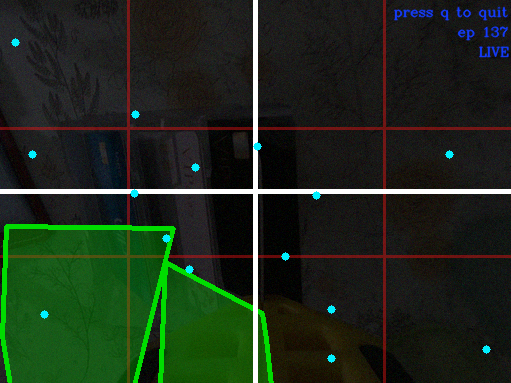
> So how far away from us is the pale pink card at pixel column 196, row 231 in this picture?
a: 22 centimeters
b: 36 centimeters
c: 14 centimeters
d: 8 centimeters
c: 14 centimeters
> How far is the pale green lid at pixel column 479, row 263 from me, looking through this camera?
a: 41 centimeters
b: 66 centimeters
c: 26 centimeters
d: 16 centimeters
d: 16 centimeters
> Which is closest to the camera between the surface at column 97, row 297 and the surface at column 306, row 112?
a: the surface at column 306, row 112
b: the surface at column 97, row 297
a: the surface at column 306, row 112
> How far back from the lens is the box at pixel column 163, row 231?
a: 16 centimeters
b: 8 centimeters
a: 16 centimeters
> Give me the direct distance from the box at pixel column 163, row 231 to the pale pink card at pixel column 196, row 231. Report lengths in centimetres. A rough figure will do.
3 centimeters.
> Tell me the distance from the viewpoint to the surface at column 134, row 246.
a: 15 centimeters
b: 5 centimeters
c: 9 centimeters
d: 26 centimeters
a: 15 centimeters
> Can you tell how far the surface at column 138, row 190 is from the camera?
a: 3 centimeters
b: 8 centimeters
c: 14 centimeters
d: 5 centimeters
c: 14 centimeters
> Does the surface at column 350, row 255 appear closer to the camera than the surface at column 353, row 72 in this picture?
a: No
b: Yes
a: No
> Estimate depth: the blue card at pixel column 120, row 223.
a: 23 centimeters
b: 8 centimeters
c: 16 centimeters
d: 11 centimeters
c: 16 centimeters
